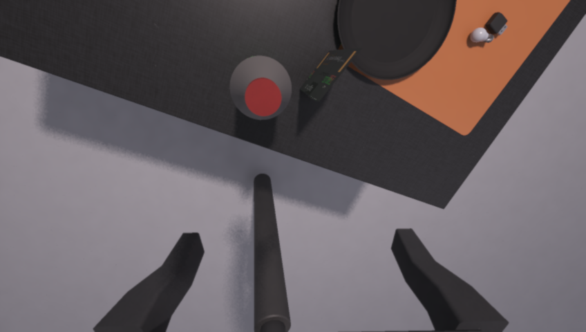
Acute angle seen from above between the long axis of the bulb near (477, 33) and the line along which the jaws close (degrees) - 14°
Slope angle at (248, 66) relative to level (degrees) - 64°
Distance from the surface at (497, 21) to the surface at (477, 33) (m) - 0.039 m
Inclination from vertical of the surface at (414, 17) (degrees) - 90°
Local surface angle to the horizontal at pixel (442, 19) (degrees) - 25°
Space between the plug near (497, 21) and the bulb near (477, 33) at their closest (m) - 0.006 m
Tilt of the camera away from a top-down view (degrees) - 25°
